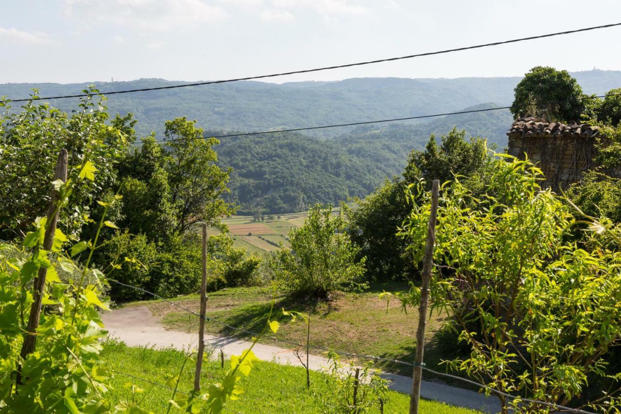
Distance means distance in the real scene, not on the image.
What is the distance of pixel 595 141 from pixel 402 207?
35.3 feet

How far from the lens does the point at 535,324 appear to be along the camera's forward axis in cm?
452

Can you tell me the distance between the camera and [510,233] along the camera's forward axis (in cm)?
416

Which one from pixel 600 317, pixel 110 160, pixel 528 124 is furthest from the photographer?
pixel 528 124

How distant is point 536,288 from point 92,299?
333 cm

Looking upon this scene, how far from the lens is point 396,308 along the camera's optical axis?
17375 millimetres

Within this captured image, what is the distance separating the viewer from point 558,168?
50.4ft

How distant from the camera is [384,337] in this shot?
46.8ft

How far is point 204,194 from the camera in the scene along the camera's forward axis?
94.8ft

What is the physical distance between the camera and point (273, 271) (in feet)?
63.5

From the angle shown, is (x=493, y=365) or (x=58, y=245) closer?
(x=58, y=245)

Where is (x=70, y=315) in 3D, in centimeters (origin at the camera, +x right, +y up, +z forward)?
(-110, -50, 232)

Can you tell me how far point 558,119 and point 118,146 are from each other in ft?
61.5

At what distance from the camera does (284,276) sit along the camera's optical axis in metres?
17.9

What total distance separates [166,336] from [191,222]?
1506 centimetres

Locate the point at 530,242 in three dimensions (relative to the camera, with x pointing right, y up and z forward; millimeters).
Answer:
(1781, -291, 4102)

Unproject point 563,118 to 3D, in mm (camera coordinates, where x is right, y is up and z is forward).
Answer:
(10676, 3726, 21328)

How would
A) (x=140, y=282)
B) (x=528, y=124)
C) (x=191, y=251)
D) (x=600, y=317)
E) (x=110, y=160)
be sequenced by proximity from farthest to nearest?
(x=191, y=251), (x=140, y=282), (x=528, y=124), (x=110, y=160), (x=600, y=317)

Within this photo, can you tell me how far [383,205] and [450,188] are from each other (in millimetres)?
20712

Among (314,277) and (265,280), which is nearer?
(314,277)

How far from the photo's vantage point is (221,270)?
25.2 meters

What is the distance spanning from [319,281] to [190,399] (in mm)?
15553

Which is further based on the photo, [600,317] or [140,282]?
[140,282]
